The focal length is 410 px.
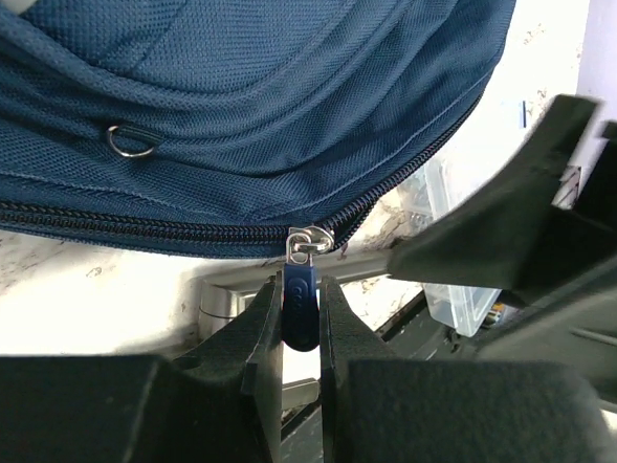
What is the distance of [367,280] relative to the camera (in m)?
0.316

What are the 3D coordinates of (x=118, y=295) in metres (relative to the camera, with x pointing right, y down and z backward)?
(-0.084, 0.028, -0.183)

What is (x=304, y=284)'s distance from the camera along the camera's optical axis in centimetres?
12.4

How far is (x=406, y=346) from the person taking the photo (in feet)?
1.276

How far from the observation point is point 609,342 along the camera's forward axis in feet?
0.422

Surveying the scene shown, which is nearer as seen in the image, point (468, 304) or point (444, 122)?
point (444, 122)

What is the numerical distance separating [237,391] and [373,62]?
0.163 m

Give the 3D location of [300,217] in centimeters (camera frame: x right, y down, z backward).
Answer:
(-0.3, -0.6, -16.7)

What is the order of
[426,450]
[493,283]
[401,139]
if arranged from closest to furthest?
[426,450], [401,139], [493,283]

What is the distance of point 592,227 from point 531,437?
0.601ft

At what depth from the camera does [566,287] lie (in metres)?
0.130

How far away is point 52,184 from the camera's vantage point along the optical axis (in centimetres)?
12.3

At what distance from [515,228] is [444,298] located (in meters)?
0.187

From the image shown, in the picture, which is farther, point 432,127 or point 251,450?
point 432,127

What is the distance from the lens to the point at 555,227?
7.60 inches

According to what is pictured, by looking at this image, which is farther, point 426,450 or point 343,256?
point 343,256

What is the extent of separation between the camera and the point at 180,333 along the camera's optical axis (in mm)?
210

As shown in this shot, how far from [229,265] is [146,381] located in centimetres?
18.5

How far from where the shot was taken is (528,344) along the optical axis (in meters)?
0.127

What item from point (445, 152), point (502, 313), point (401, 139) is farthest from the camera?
point (502, 313)

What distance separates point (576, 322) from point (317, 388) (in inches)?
6.48

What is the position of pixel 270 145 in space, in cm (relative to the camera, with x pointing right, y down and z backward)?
(-1.6, -3.7, -17.5)

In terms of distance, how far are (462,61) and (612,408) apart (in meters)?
0.154
